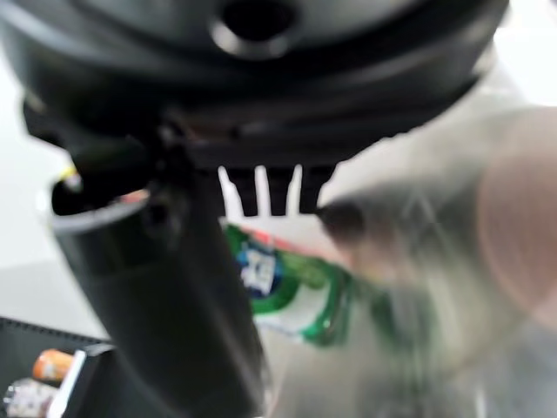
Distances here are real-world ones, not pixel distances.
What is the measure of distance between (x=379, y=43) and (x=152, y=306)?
0.07 metres

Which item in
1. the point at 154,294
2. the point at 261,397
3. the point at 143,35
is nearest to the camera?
the point at 143,35

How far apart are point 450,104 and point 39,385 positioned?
805mm

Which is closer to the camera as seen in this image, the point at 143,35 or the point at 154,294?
the point at 143,35

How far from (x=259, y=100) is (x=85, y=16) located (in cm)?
3.3

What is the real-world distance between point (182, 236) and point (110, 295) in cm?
2.1

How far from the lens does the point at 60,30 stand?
0.04 metres

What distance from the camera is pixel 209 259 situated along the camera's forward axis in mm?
75

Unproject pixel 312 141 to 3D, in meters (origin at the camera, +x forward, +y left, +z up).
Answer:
(0.069, -0.009, 0.020)

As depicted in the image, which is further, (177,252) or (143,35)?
(177,252)

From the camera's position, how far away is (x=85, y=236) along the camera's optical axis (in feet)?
0.18

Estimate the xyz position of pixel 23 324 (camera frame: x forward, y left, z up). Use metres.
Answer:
(0.657, 0.645, -0.269)

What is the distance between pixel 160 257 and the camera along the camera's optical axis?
0.206 ft

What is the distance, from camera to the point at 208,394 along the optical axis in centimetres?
7.9

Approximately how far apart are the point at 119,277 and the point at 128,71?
0.04 m

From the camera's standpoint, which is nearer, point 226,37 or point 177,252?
point 226,37

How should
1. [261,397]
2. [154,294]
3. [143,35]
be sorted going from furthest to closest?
1. [261,397]
2. [154,294]
3. [143,35]

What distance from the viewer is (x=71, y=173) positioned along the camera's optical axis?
0.07 m

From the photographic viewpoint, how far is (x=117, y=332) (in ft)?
0.22

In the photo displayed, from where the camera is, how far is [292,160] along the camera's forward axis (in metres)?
0.08

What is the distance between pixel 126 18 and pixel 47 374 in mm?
809

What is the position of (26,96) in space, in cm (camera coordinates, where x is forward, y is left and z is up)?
(5.4, 5.2, 2.5)

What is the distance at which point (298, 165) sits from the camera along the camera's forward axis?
8.5 cm
